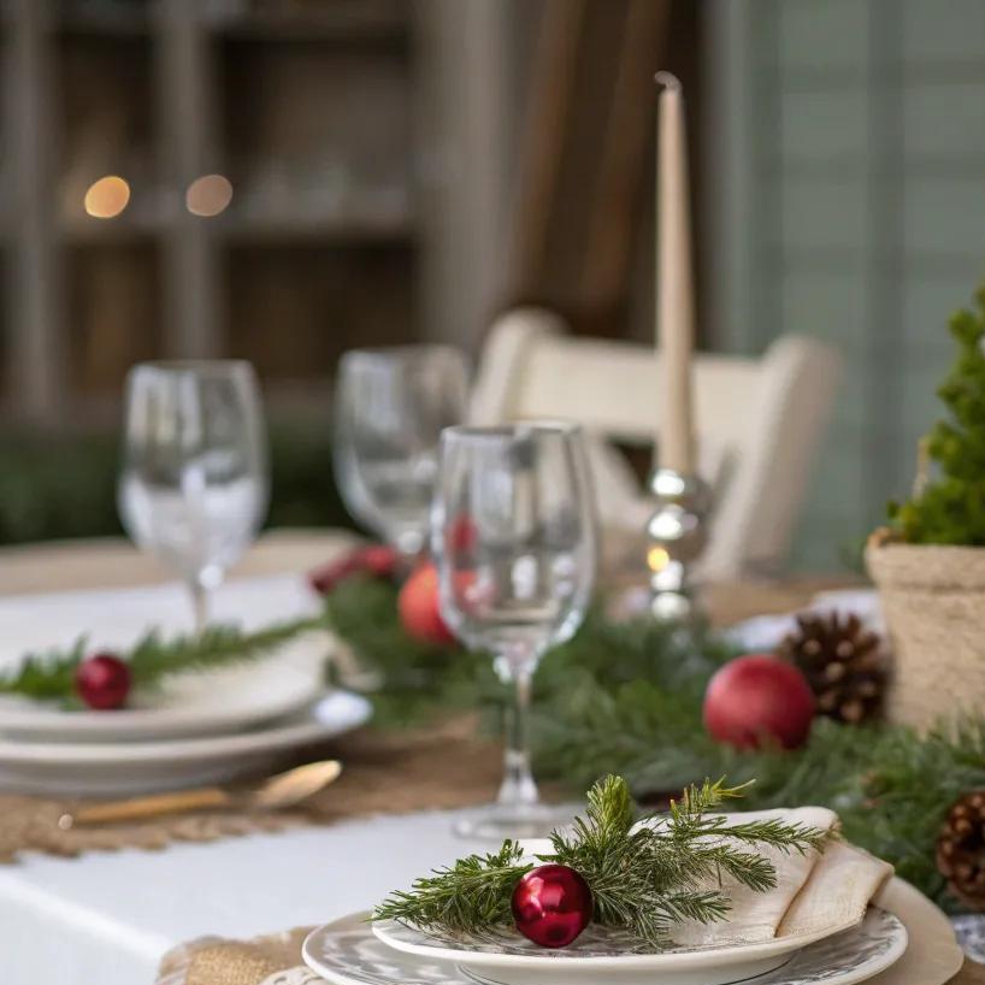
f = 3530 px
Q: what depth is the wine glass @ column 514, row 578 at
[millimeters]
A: 1843 millimeters
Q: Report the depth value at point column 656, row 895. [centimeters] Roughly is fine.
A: 153 centimeters
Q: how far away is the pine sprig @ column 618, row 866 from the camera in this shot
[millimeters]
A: 1539 millimeters
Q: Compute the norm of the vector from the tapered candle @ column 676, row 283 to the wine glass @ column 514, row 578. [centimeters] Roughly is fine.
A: 46 centimeters
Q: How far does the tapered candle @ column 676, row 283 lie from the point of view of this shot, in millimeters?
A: 2233 millimeters
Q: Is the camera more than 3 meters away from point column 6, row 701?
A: No
